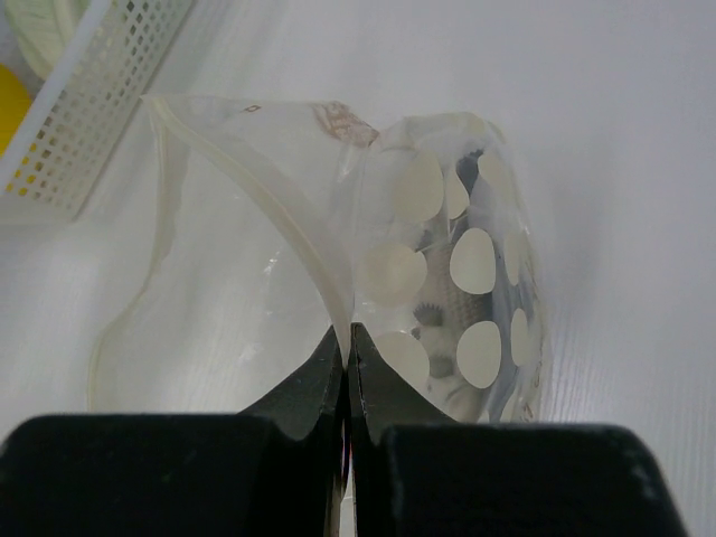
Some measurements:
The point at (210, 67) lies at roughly 39.0 cm from the camera.
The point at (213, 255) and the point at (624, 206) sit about 31.3 cm from each other.
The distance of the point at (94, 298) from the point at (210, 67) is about 22.7 cm.
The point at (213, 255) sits 35.8 cm from the camera.
